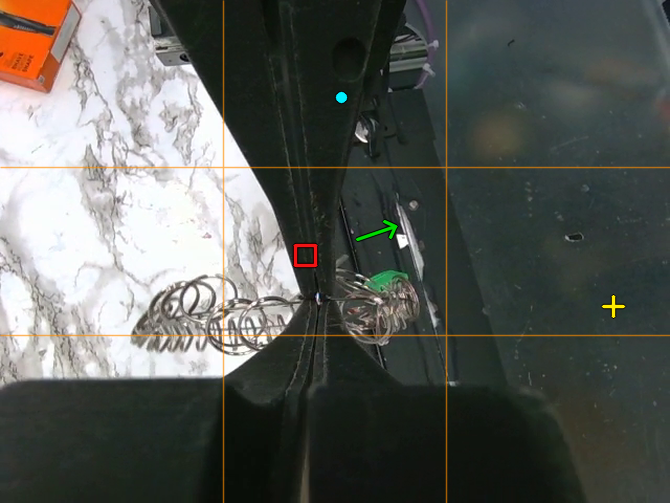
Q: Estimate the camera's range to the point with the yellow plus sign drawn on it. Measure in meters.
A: Around 0.467 meters
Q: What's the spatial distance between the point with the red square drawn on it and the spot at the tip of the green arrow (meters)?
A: Around 0.331 meters
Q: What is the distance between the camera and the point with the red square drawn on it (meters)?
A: Around 0.126 meters
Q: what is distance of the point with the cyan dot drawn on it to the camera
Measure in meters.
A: Around 0.095 meters
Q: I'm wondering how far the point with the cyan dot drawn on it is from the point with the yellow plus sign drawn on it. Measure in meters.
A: Around 0.498 meters
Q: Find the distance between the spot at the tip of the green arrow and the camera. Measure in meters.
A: Around 0.448 meters
